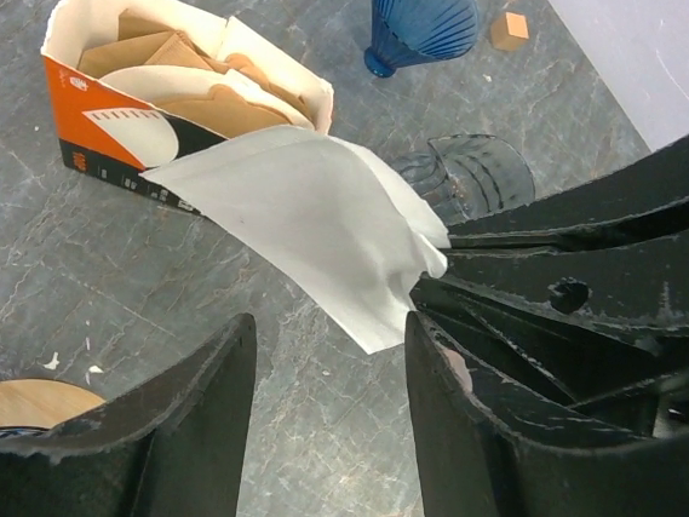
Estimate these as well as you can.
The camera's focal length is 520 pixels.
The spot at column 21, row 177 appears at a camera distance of 13.1 in.
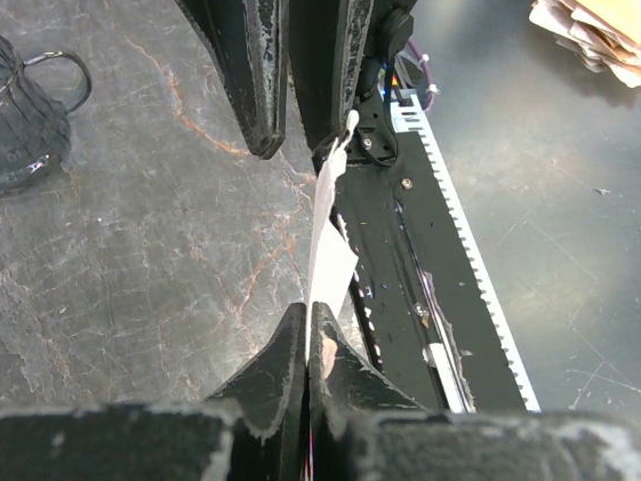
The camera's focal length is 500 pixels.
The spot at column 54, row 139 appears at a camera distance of 15.7 in.
